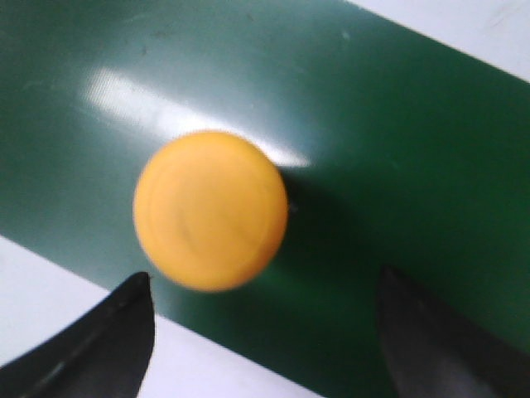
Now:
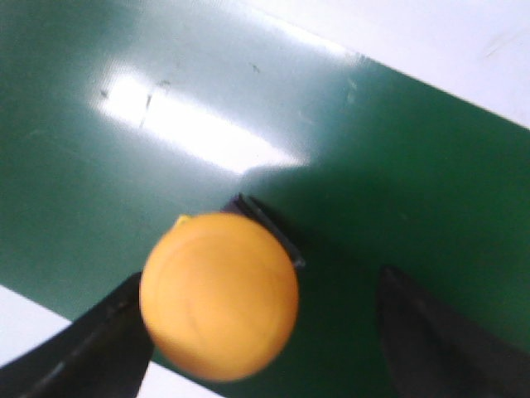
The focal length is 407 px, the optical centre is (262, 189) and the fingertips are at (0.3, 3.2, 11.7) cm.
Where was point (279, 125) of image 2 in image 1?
[271, 75]
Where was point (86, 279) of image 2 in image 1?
[82, 230]
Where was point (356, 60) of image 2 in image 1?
[350, 10]
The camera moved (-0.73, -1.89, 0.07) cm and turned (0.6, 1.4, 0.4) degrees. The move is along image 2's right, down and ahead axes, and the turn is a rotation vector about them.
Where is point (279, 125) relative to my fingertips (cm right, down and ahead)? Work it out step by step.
Match in image 1: (271, 75)
Lens distortion: small
With the camera's turn undone = (271, 75) rotated by (-0.6, -1.4, -0.4) degrees = (260, 80)
Disparity in y = 80 - 125 = -45 px
Pixels from centre = 80 - 189 = -109 px
Depth = (focal length * move down - pixels from centre * move ahead) / disparity = (407 * (-1.89) - (-109) * 0.07) / (-45) = (-769.23 - (-7.63)) / (-45) = -761.6 / (-45) = 16.9 cm
Right of the camera = (x - centre x) * depth / focal length = (279 - 262) * 16.9 / 407 = 0.7 cm
Down from the camera = (y - centre y) * depth / focal length = (125 - 189) * 16.9 / 407 = -2.7 cm
From the fingertips = (right, down, depth) - fingertips = (0.7, -2.7, 16.9) - (0.3, 3.2, 11.7) = (0.4, -5.9, 5.2) cm
If I closed now, would that point be between the fingertips? no
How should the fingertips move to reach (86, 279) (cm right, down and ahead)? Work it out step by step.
Match in image 1: (82, 230)
Lens distortion: small
With the camera's turn undone = (82, 230) rotated by (-0.6, -1.4, -0.4) degrees = (70, 236)
Disparity in y = 236 - 279 = -43 px
Pixels from centre = 236 - 189 = 47 px
Depth = (focal length * move down - pixels from centre * move ahead) / disparity = (407 * (-1.89) - 47 * 0.07) / (-43) = (-769.23 - 3.29) / (-43) = -772.52 / (-43) = 18.0 cm
Right of the camera = (x - centre x) * depth / focal length = (86 - 262) * 18.0 / 407 = -7.8 cm
Down from the camera = (y - centre y) * depth / focal length = (279 - 189) * 18.0 / 407 = 4.0 cm
From the fingertips = (right, down, depth) - fingertips = (-7.8, 4.0, 18.0) - (0.3, 3.2, 11.7) = (-8.1, 0.8, 6.3) cm
If I closed now, would that point be between the fingertips? no
